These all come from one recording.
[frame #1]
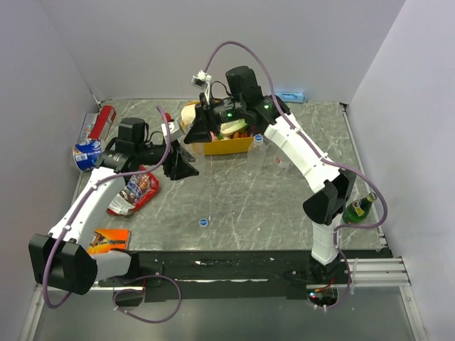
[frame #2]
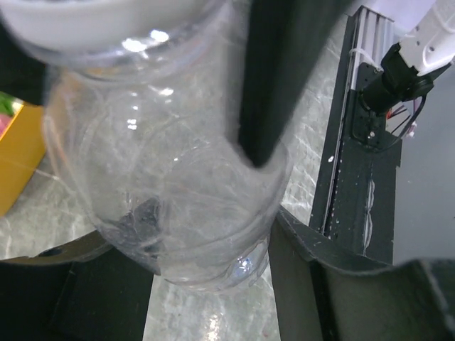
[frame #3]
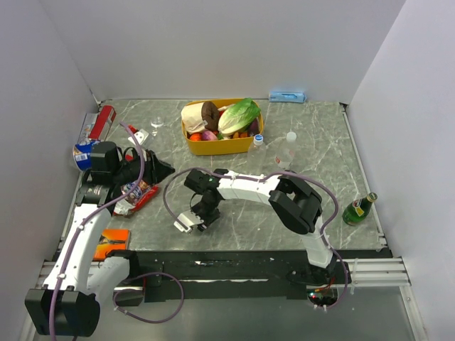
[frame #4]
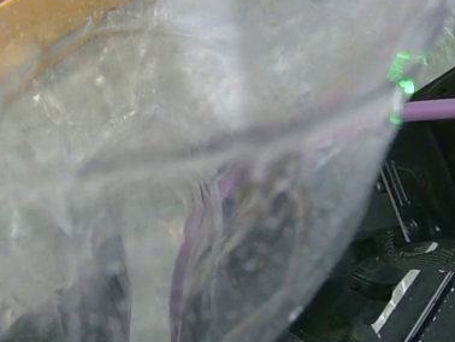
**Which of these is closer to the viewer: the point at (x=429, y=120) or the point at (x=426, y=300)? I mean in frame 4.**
The point at (x=429, y=120) is closer to the camera.

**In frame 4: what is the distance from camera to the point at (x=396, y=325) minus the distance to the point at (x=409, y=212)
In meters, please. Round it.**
Roughly 0.25 meters.

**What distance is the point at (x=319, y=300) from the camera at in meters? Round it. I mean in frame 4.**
Maybe 0.26 meters.

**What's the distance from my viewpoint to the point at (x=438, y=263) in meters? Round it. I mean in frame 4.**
I'd estimate 0.21 meters.

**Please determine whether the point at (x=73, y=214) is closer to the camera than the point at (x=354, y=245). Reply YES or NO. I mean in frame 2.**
YES

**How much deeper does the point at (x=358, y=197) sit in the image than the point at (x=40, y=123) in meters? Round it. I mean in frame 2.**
That's about 0.16 meters.

